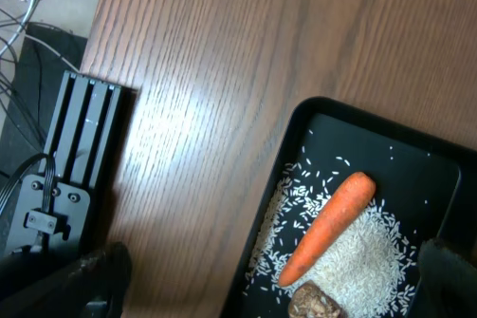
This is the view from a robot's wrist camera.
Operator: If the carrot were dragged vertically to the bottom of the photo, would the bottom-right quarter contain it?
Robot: yes
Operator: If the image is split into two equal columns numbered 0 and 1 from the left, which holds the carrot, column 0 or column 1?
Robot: column 1
